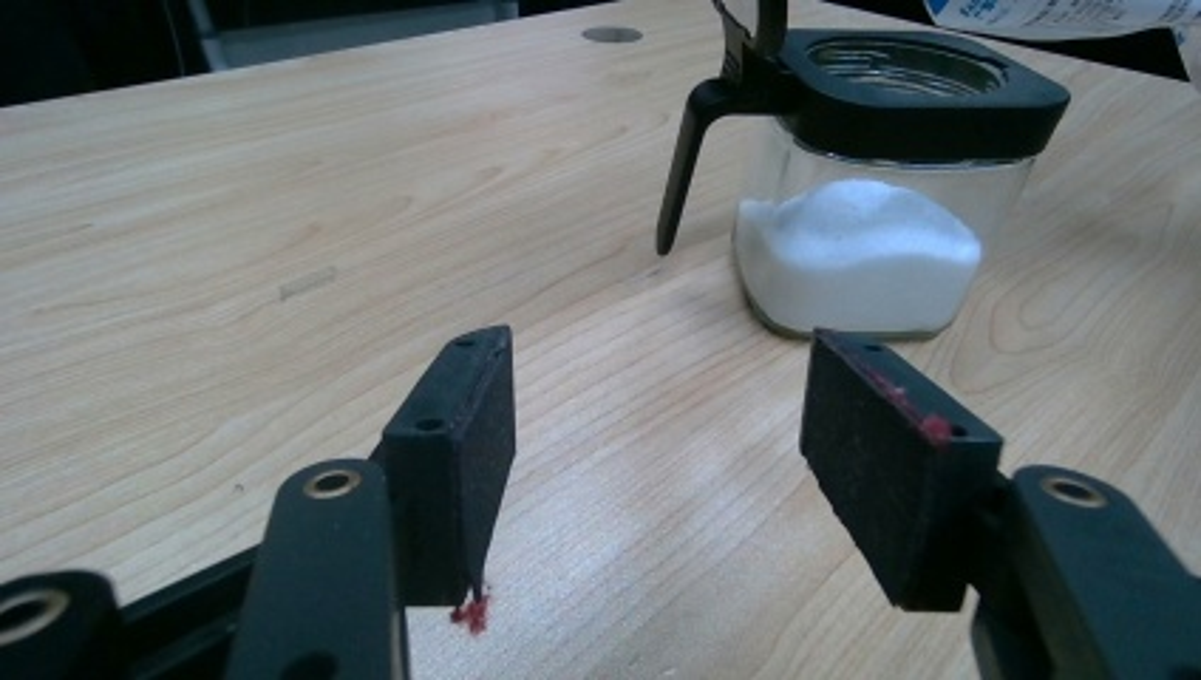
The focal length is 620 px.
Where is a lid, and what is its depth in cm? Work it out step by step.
Location: (916, 97)
Endpoints: (803, 96), (1069, 96)
Span in the image = 1069 - 803 = 266 px
Real span ≈ 7.1 cm
Distance from the camera = focal length × real span / span in the image = 620 × 7.1 / 266 = 16.5 cm
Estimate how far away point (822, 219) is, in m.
0.189
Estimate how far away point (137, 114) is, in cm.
34.6
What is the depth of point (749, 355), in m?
0.205
